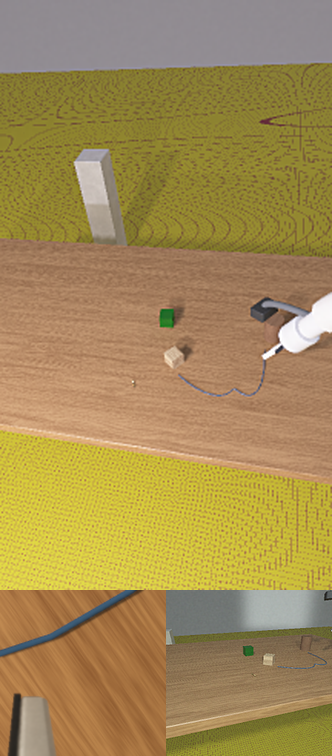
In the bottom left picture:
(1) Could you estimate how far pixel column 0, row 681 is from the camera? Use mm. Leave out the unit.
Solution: 219
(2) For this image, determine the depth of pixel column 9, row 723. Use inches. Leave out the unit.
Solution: 8.7
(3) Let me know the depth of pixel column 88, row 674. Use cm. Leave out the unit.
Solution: 21.9
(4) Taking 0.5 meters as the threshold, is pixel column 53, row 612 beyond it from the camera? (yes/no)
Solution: no
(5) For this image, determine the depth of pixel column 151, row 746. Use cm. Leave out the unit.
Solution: 22.4
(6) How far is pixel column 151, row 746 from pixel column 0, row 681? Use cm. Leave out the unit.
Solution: 7.4
